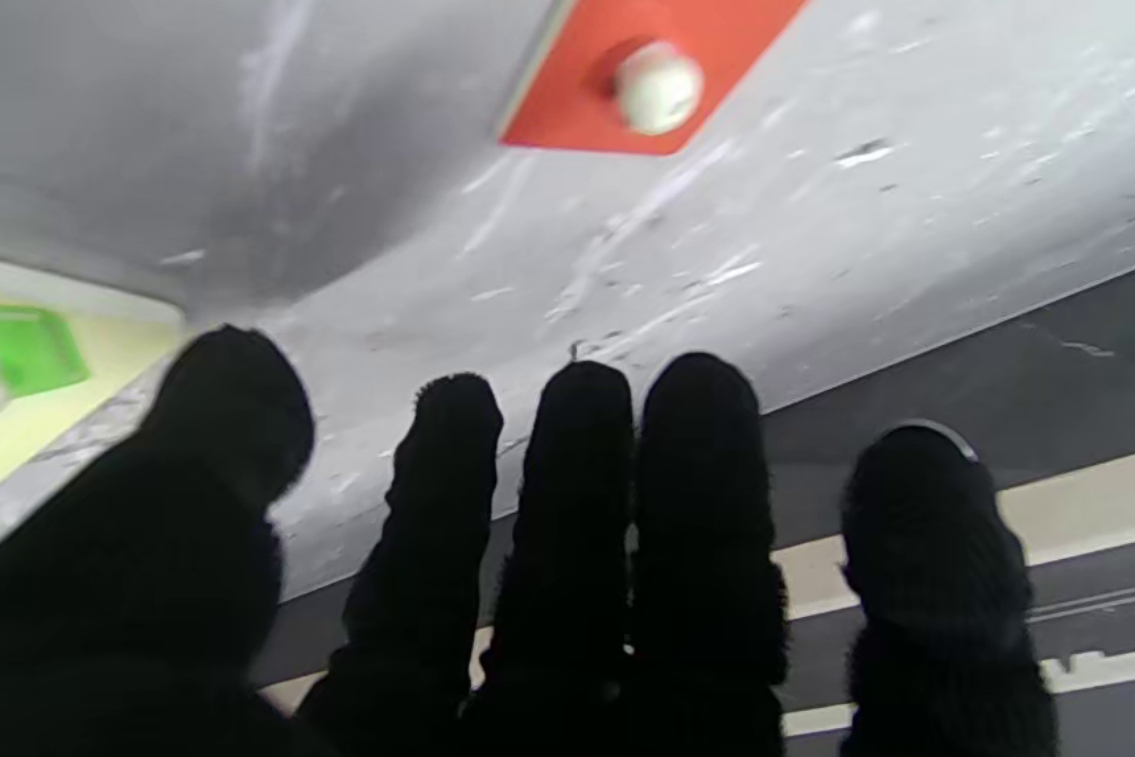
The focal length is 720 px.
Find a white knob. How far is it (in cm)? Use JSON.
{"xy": [656, 78], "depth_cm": 11.7}
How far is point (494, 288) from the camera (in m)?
0.188
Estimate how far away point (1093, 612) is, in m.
0.339
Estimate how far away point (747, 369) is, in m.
0.325
